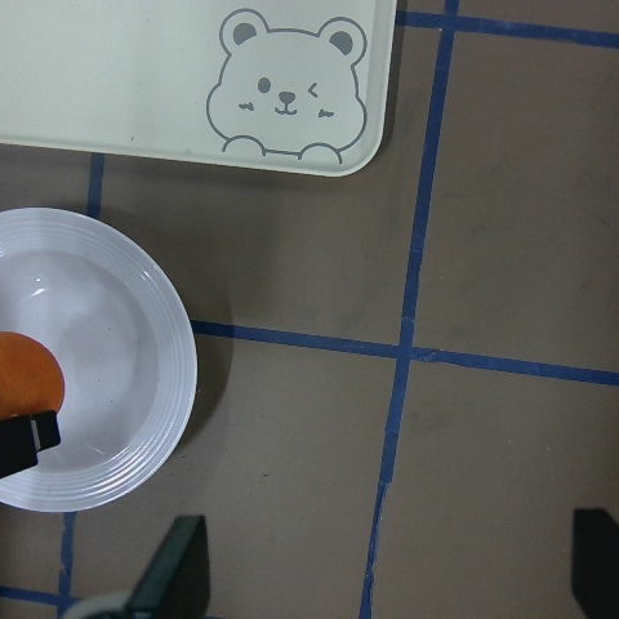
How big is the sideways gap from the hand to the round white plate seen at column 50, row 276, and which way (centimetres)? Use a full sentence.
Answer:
Taken left-right from the claw, the round white plate seen at column 50, row 276 is located 22.7 cm to the left.
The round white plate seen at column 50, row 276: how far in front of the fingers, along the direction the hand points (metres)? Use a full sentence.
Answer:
Projected onto the approach axis, the distance from the fingertips to the round white plate seen at column 50, row 276 comes to 0.287 m.
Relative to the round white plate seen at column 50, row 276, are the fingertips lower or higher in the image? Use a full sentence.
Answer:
The fingertips are lower in the image.
